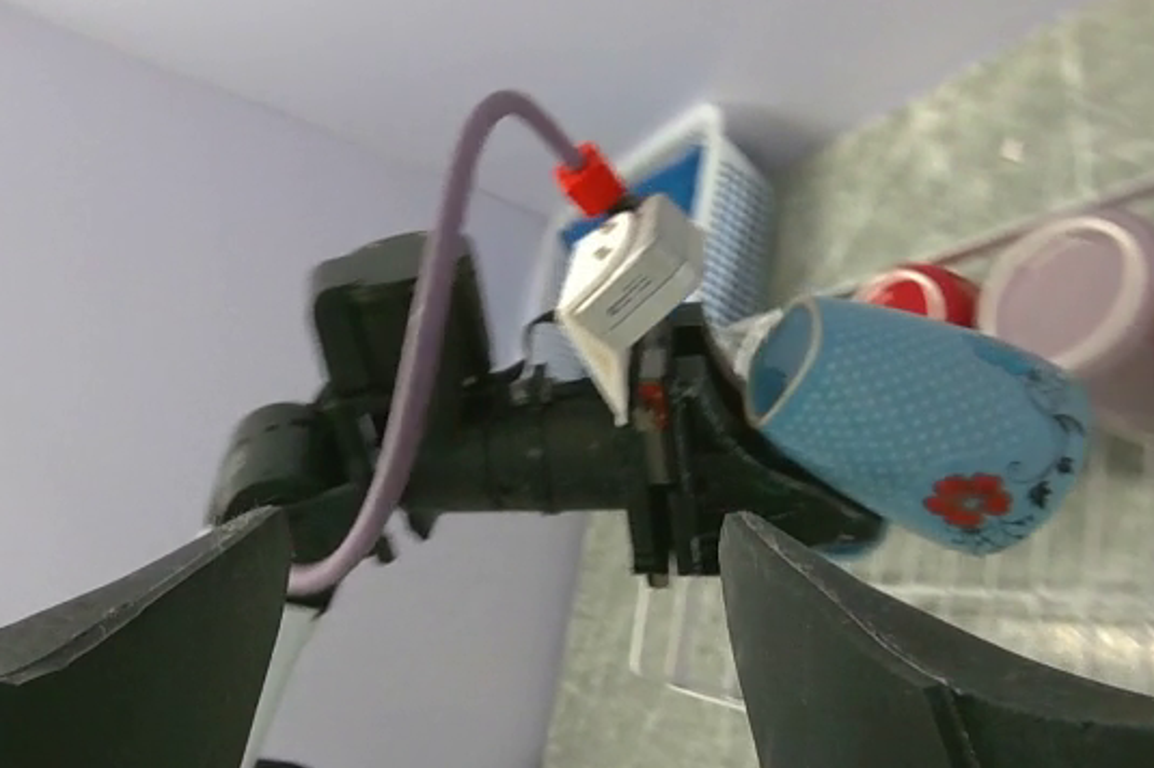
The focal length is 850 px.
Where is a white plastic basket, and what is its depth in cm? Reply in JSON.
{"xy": [732, 208], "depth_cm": 74.6}
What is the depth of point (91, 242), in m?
0.836
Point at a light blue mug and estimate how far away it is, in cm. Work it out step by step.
Position in the image: (928, 419)
Opposite edges: (758, 348), (1070, 486)
Apparent span = sqrt((1070 - 758)^2 + (486 - 348)^2) = 341 px
True span: about 12.1 cm
Depth = focal length * true span / apparent span = 850 * 12.1 / 341 = 30.2 cm
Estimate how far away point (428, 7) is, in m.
0.723
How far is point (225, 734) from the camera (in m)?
0.120
